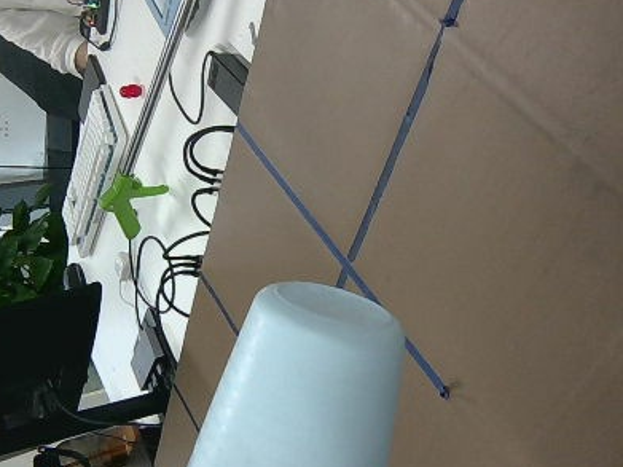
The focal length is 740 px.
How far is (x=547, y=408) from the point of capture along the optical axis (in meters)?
0.530

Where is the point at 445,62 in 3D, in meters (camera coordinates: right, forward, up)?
(0.100, 0.558, 0.128)

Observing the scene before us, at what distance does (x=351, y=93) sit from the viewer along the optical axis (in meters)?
0.658

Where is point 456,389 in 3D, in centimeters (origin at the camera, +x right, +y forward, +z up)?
(11.8, 60.7, -12.7)

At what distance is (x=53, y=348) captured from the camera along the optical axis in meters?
1.180

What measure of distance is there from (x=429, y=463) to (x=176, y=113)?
27.60 inches

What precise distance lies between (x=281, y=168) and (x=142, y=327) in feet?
2.377

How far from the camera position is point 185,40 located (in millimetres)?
1074

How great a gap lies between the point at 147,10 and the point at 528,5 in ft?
2.678

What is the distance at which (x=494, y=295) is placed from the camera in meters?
0.555

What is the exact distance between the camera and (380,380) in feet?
0.953

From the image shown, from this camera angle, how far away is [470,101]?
0.544 metres

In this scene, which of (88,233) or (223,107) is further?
(88,233)

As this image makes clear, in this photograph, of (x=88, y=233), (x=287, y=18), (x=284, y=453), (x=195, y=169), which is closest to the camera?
(x=284, y=453)

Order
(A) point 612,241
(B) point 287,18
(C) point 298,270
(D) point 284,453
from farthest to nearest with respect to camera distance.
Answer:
(C) point 298,270 → (B) point 287,18 → (A) point 612,241 → (D) point 284,453

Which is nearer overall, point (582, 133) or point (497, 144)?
point (582, 133)

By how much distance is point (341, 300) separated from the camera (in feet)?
1.028

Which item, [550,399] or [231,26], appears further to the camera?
[231,26]

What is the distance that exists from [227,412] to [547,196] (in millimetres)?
299

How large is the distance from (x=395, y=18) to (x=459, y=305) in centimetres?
23.4

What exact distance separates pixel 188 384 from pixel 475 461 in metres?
0.576

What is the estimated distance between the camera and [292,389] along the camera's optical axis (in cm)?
28.0

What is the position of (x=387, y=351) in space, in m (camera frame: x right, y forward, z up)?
(0.030, 0.294, -0.047)
